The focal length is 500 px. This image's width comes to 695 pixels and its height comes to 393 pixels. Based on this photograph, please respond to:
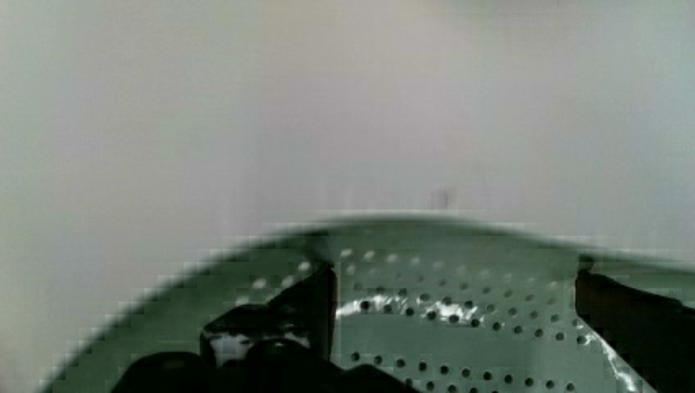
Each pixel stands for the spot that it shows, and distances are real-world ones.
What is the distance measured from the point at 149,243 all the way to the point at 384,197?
0.308ft

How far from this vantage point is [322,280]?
0.14 m

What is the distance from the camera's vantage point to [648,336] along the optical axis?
0.433ft

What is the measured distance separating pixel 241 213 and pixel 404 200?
6.3cm

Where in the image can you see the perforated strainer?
[459, 347]

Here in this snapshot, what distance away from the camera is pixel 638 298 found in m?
0.14

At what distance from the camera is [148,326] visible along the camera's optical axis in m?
0.20

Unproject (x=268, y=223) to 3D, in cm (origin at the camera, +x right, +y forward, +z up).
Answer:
(-3.4, 19.6, -1.3)

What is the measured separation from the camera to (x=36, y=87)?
20.1 cm

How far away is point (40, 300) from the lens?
0.20 m

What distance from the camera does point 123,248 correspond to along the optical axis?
0.657 ft

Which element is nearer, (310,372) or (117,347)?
(310,372)

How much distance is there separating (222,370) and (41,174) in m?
0.15

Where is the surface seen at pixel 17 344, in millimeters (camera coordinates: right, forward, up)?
(-137, 205, -62)

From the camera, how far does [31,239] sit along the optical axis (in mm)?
203

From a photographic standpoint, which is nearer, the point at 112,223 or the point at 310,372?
the point at 310,372

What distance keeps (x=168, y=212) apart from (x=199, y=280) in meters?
0.03
